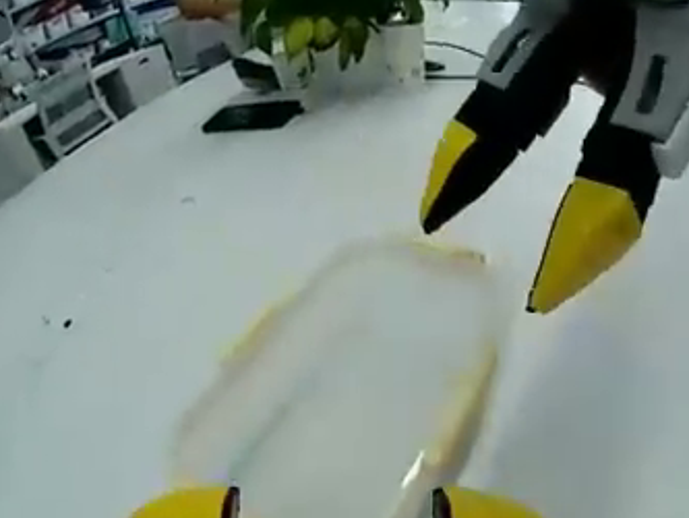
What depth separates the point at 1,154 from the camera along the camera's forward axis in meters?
0.762

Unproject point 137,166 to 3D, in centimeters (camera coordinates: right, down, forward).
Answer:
(-33.4, -15.3, 64.4)

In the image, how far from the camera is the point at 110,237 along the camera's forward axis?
1.560ft

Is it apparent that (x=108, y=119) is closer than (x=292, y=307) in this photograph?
No

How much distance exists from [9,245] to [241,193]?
16.79 inches

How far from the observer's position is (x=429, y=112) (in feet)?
1.908

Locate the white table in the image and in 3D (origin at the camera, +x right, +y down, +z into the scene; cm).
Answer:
(34, 334), at (-31.7, 7.2, 36.1)

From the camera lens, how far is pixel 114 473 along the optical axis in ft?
0.759

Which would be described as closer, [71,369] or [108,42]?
[71,369]

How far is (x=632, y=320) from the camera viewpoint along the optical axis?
0.255 metres

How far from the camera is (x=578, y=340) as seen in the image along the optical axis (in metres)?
0.253

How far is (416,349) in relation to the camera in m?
0.276

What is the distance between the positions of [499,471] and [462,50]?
2.855 feet

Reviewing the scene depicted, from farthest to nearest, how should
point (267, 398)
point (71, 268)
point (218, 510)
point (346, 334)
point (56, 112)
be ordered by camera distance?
point (56, 112) → point (71, 268) → point (346, 334) → point (267, 398) → point (218, 510)

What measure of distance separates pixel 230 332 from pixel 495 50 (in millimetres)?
257

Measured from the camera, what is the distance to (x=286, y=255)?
0.377m

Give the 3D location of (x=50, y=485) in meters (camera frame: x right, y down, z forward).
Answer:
(-0.207, 0.155, 0.225)

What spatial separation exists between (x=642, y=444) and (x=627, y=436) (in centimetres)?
1.1
